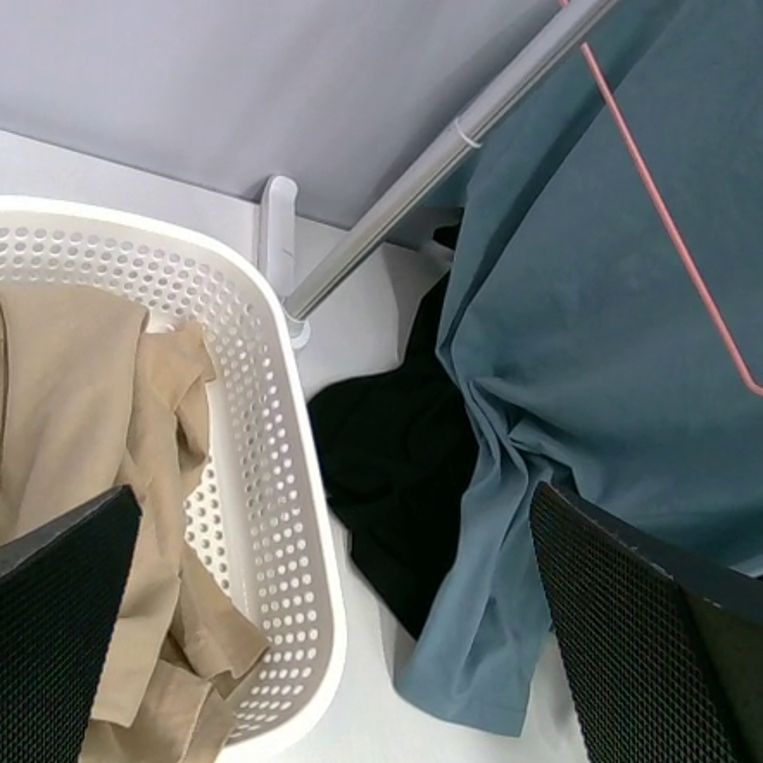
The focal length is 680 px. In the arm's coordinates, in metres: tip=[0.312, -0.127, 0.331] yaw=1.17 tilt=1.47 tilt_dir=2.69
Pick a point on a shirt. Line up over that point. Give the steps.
Shirt: at (644, 311)
Spot straight below the gripper: (60, 719)
Error right in the image ≈ 0.329 m
Error up in the image ≈ 0.282 m
Image right, in the arm's axes = (cos(yaw), sin(yaw)) = (cos(1.17), sin(1.17)) = (0.390, 0.921)
Image up, in the arm's axes = (-sin(yaw), cos(yaw)) = (-0.921, 0.390)
Move = error right × image right + error up × image up = 0.329 × (0.390, 0.921) + 0.282 × (-0.921, 0.390) = (-0.131, 0.413) m
Target = tip + move = (0.312, -0.127) + (-0.131, 0.413) = (0.181, 0.286) m
Length of the move = √((-0.131)² + 0.413²) = 0.433 m
Already lined up (within 0.02 m)? 0.433 ≥ 0.02, so no
